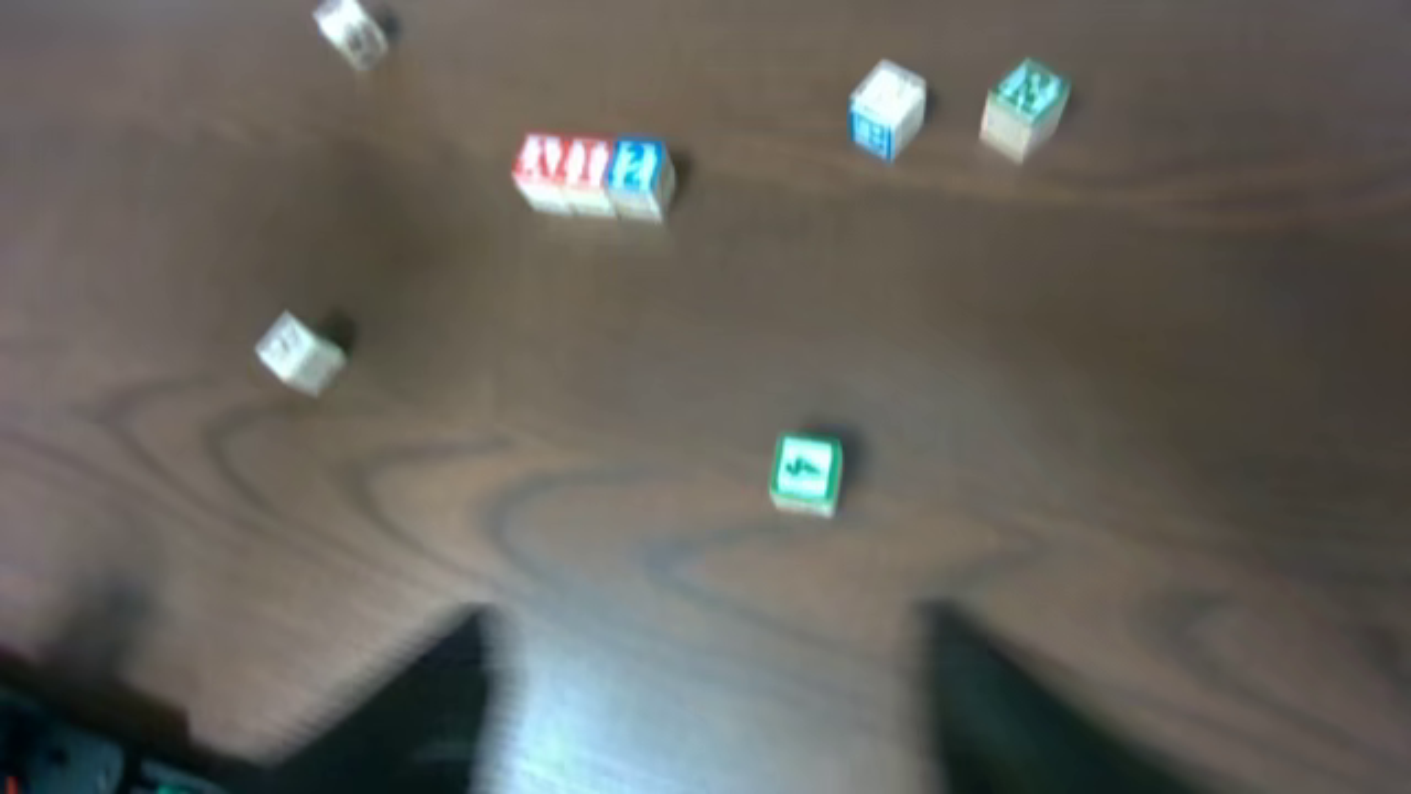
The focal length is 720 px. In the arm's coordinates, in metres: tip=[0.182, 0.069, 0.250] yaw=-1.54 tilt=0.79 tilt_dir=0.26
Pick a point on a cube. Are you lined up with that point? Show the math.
Cube: at (889, 98)
Spot straight below the gripper: (826, 648)
Gap right in the picture ≈ 0.051 m
Gap up in the picture ≈ 0.280 m
Picture right, in the arm's axes = (cos(yaw), sin(yaw)) = (cos(-1.54), sin(-1.54)) = (0.031, -1.000)
Picture up, in the arm's axes = (-sin(yaw), cos(yaw)) = (1.000, 0.031)
Move = gap right × picture right + gap up × picture up = 0.051 × (0.031, -1.000) + 0.280 × (1.000, 0.031) = (0.282, -0.042) m
Target = tip + move = (0.182, 0.069) + (0.282, -0.042) = (0.464, 0.027) m
Length of the move = √(0.282² + (-0.042)²) = 0.285 m
Lined up (within 0.02 m)? 0.285 ≥ 0.02, so no
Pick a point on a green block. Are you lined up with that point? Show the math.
Green block: at (1030, 91)
Spot straight below the gripper: (826, 648)
Gap right in the picture ≈ 0.120 m
Gap up in the picture ≈ 0.271 m
Picture right, in the arm's axes = (cos(yaw), sin(yaw)) = (cos(-1.54), sin(-1.54)) = (0.031, -1.000)
Picture up, in the arm's axes = (-sin(yaw), cos(yaw)) = (1.000, 0.031)
Move = gap right × picture right + gap up × picture up = 0.120 × (0.031, -1.000) + 0.271 × (1.000, 0.031) = (0.275, -0.112) m
Target = tip + move = (0.182, 0.069) + (0.275, -0.112) = (0.457, -0.043) m
Length of the move = √(0.275² + (-0.112)²) = 0.297 m
Lined up (within 0.02 m)? 0.297 ≥ 0.02, so no
